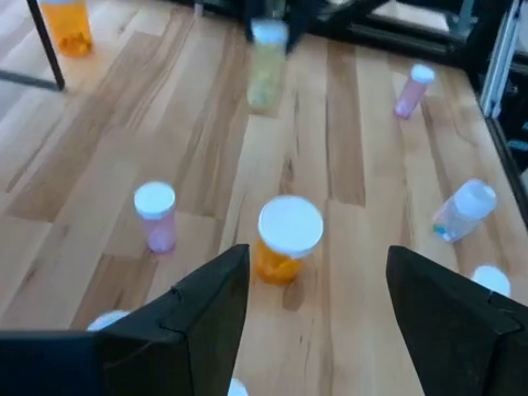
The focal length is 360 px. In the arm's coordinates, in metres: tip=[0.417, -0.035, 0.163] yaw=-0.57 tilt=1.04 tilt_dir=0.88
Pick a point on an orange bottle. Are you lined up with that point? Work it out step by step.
Orange bottle: pixel (287, 238)
Going straight down, the gripper lands at: (260, 384)
Error right in the picture ≈ 0.007 m
Error up in the picture ≈ 0.077 m
Picture right, in the arm's axes = (cos(yaw), sin(yaw)) = (cos(-0.57), sin(-0.57)) = (0.842, -0.540)
Picture up, in the arm's axes = (-sin(yaw), cos(yaw)) = (0.540, 0.842)
Move = error right * picture right + error up * picture up = 0.007 * (0.842, -0.540) + 0.077 * (0.540, 0.842) = (0.047, 0.061) m
Goal = tip + move = (0.417, -0.035) + (0.047, 0.061) = (0.464, 0.026) m
Distance to move = sqrt(0.047^2 + 0.061^2) = 0.077 m
Lined up (within 0.02 m)? 0.077 >= 0.02, so no
